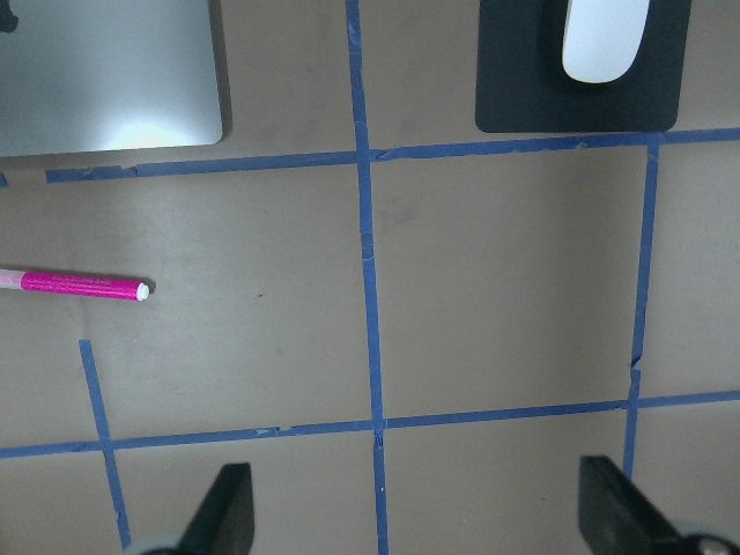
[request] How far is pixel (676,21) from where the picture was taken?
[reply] 41.4 cm
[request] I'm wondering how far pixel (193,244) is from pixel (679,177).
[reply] 40.8 cm
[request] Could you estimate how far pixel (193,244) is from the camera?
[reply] 44.1 cm
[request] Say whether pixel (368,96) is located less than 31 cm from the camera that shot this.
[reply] nope
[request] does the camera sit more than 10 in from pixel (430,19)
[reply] yep
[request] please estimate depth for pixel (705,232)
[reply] 46.0 cm
